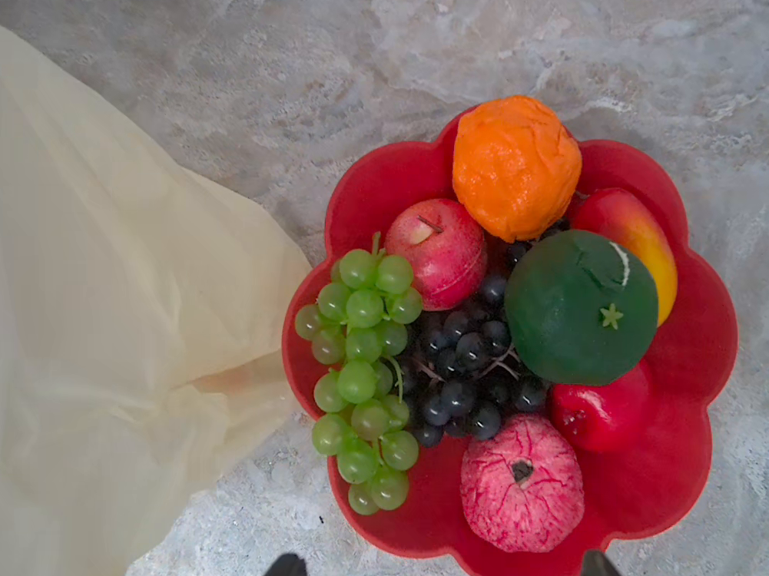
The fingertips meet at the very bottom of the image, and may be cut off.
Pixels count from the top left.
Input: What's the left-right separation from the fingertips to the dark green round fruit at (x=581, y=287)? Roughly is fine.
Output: 0.07 meters to the right.
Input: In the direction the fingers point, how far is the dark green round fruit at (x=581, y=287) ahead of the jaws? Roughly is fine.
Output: 0.15 meters.
